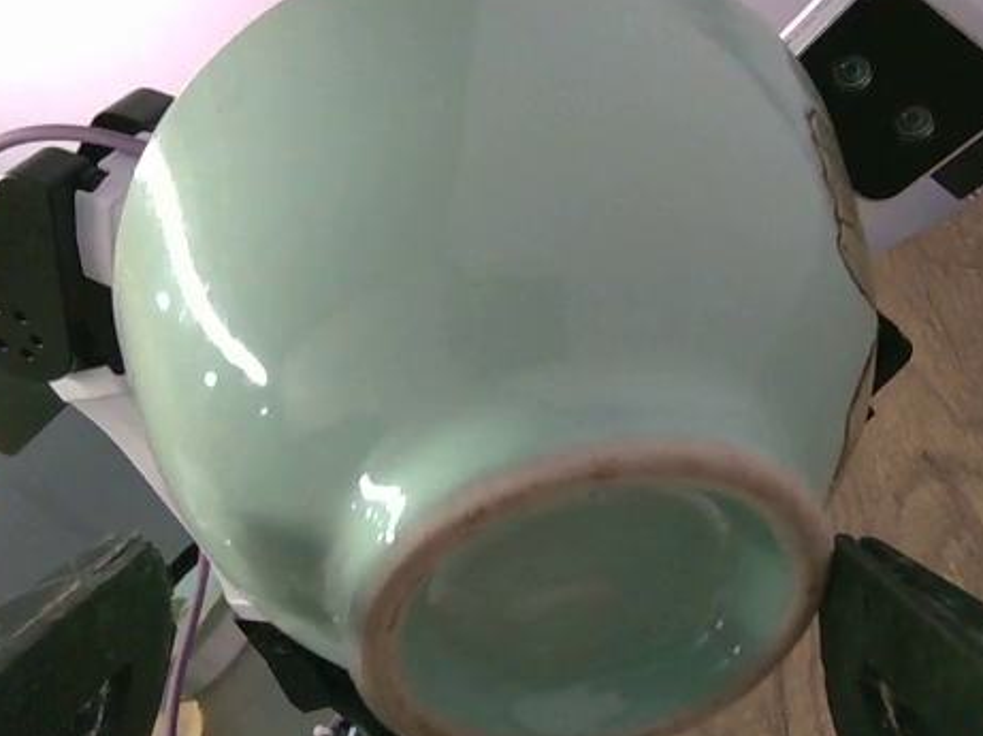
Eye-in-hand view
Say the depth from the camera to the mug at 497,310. 8.3 cm.
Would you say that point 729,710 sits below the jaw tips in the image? Yes.
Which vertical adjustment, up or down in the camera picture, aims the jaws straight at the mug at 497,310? Up.
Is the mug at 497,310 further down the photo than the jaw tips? No.
